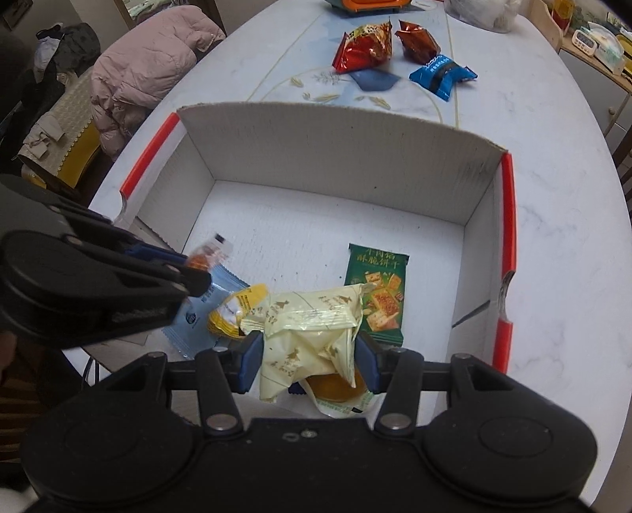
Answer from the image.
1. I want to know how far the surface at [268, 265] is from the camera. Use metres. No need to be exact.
0.27 meters
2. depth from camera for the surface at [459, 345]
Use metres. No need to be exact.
0.19 meters
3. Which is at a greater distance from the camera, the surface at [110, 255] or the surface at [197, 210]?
The surface at [197, 210]
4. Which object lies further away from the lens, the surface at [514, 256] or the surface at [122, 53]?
The surface at [122, 53]
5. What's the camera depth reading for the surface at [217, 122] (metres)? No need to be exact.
0.23 meters
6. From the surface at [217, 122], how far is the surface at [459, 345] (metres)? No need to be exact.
0.27 meters
